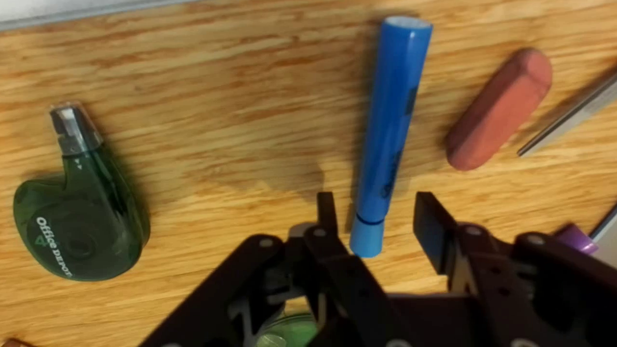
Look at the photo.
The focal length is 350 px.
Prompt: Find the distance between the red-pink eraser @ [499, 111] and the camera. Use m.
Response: Around 0.149 m.

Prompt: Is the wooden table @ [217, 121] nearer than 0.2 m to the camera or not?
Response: yep

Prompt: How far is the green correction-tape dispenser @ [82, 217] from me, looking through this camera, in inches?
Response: About 5.8 in from the camera.

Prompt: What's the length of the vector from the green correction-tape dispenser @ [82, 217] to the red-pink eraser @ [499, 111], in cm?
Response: It's about 18.0 cm.

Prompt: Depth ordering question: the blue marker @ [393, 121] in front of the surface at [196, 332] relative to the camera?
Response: nope

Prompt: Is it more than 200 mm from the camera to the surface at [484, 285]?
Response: nope

